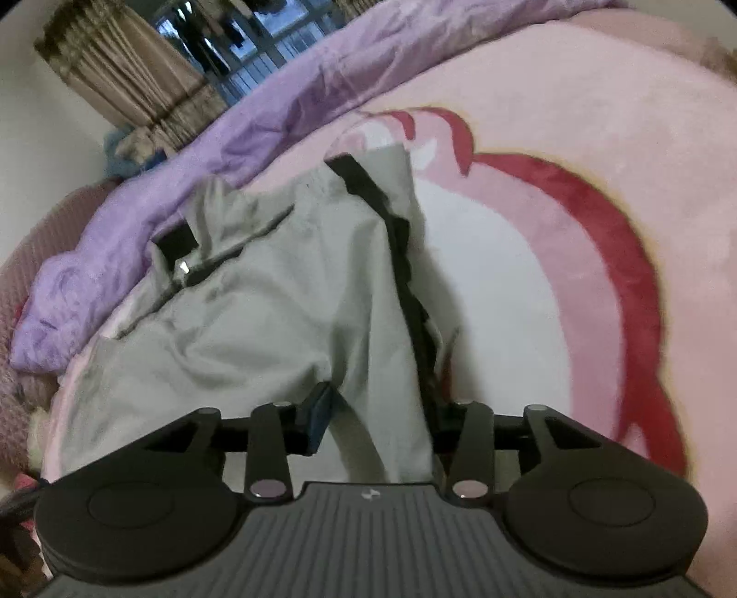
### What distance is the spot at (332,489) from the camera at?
5.6 centimeters.

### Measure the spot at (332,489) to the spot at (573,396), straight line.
10.6 centimeters.

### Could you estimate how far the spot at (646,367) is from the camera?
10.2 centimeters.

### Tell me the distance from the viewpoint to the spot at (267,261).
20.7 centimeters.

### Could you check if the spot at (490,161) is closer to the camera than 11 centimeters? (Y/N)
N.

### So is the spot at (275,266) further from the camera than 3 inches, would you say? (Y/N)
Y.

